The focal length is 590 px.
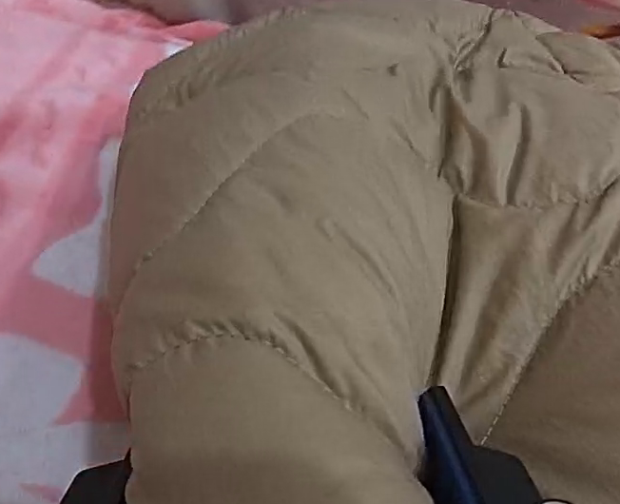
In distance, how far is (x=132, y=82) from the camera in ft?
1.145

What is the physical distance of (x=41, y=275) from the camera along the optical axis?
236 mm

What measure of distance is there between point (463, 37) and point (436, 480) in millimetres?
162

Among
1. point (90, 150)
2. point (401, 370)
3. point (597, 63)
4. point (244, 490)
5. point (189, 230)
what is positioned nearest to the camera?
point (244, 490)

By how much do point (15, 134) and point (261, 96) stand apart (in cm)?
18.3

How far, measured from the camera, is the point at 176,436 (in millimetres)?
91

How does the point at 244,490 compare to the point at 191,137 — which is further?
the point at 191,137

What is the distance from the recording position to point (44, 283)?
23.3 centimetres

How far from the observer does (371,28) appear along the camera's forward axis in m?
0.193

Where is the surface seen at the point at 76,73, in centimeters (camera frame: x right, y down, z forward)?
(-14.3, -11.1, 32.9)

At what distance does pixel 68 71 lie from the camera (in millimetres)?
327

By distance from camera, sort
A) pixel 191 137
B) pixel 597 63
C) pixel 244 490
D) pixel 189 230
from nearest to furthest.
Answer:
pixel 244 490 → pixel 189 230 → pixel 191 137 → pixel 597 63

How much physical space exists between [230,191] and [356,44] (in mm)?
81

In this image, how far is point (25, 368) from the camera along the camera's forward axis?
0.197 m

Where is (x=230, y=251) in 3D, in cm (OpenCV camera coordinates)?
(-1.6, 0.0, 11.8)

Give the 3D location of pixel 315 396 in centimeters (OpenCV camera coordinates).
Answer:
(0.1, 2.4, 9.6)

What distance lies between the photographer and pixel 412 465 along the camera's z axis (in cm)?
9.4

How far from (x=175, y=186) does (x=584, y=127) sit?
0.124 m

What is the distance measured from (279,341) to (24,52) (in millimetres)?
305

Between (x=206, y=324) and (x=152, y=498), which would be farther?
(x=206, y=324)

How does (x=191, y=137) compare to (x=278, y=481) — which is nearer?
(x=278, y=481)

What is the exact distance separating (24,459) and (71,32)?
0.302m

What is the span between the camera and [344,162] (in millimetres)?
139
